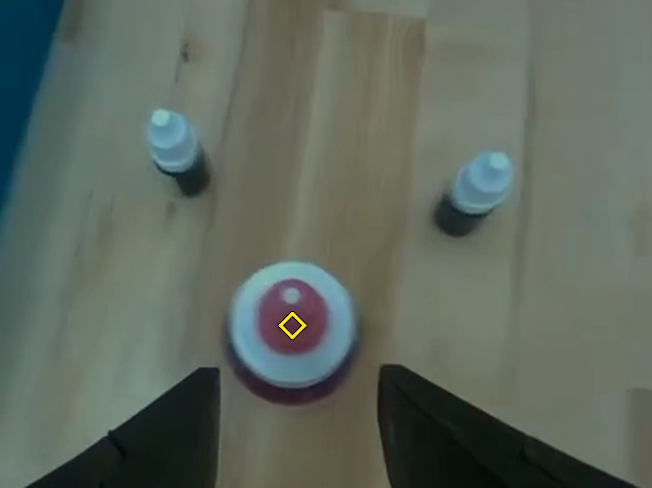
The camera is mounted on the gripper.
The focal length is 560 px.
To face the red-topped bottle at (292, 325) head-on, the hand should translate 2 millimeters left and 9 millimeters up.
